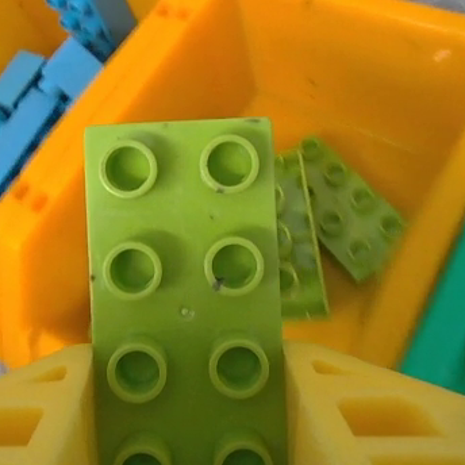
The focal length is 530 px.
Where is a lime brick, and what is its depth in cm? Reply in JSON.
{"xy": [180, 193], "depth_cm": 8.6}
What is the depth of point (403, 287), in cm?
13.6
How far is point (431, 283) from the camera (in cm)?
13.5
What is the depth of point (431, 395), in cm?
7.0
